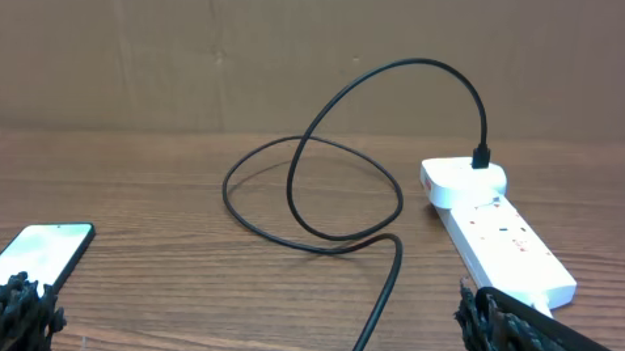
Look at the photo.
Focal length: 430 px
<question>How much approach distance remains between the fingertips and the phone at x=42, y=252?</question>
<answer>About 245 mm</answer>
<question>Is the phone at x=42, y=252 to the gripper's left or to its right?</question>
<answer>Left</answer>
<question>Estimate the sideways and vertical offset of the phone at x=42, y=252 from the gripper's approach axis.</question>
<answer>Left 208 mm, then down 177 mm</answer>
